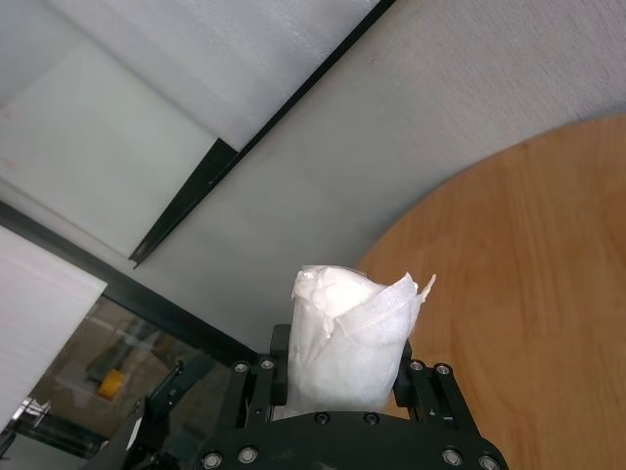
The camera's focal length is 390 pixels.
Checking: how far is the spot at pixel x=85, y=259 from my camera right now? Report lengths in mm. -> 2060 mm
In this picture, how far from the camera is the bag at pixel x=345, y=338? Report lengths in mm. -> 127 mm
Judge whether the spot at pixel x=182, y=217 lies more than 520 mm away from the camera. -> yes
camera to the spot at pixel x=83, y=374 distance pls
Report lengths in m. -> 3.458 m
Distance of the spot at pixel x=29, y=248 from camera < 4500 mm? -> yes
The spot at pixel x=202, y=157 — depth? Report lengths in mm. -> 831 mm
